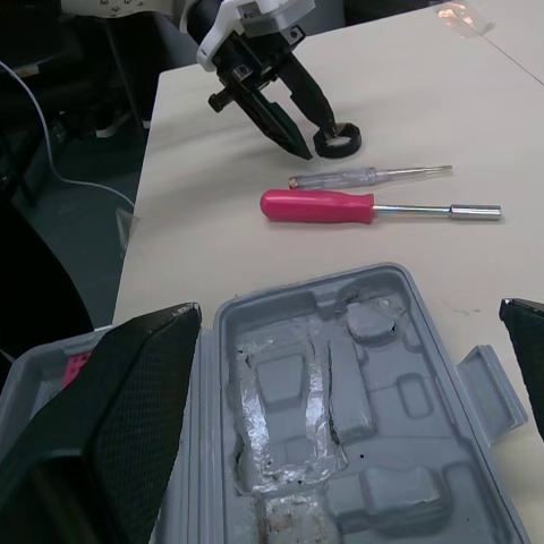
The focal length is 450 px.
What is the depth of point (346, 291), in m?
0.275
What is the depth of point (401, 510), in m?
0.188
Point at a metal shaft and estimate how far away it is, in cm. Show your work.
Pixel: (468, 212)
Edge pixels: (374, 209), (501, 213)
Apparent size = √((501 − 374)² + (213 − 209)²) = 127 px
True size ≈ 8.9 cm
Distance = focal length × true size ÷ apparent size = 450 × 8.9 ÷ 127 = 31.5 cm
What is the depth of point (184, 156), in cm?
45.7
